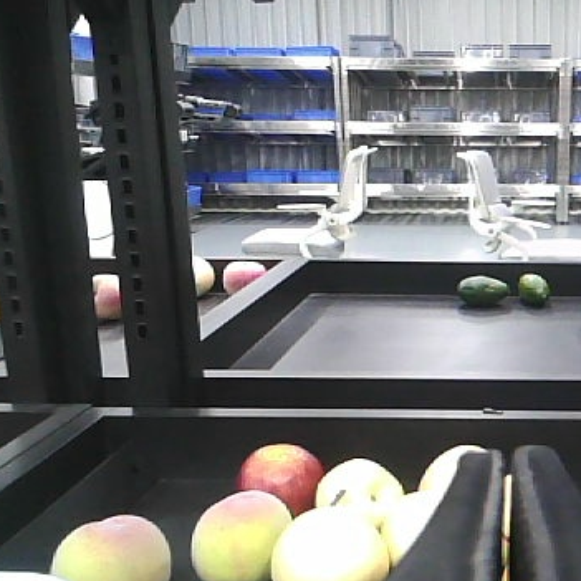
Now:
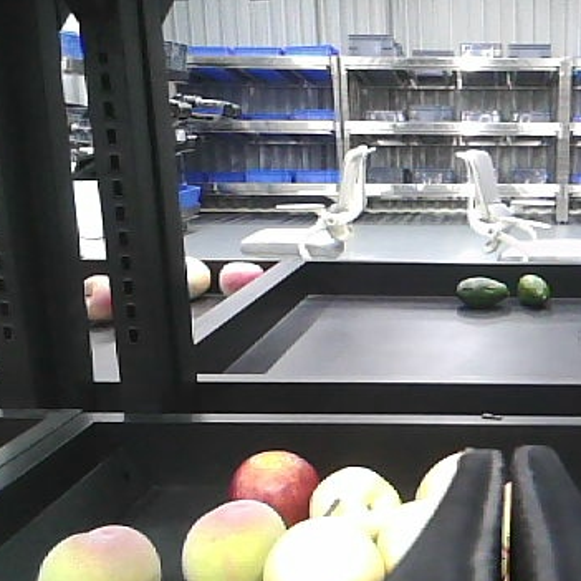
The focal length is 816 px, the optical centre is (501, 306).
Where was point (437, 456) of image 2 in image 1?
[439, 449]
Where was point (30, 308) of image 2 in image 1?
[41, 305]
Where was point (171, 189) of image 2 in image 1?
[179, 188]
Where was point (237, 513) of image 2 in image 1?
[245, 504]
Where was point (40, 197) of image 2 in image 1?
[50, 196]
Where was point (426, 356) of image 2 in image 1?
[427, 353]
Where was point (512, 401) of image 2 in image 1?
[512, 396]
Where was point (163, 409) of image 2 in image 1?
[170, 404]
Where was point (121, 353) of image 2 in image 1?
[130, 349]
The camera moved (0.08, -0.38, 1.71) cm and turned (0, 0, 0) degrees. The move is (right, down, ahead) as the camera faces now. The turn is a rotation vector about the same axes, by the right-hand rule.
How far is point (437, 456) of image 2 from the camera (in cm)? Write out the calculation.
Same point in image 1: (439, 449)
Lens distortion: small
Without the rotation = (439, 449) rotated by (0, 0, 0) degrees = (439, 449)
Parallax in y = 449 − 456 = -7 px, too small to triangulate
Depth by eye ≈ 80.5 cm
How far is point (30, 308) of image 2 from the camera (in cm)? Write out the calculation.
Same point in image 1: (41, 305)
Lens distortion: too large to triangulate
Depth by eye ≈ 83.5 cm
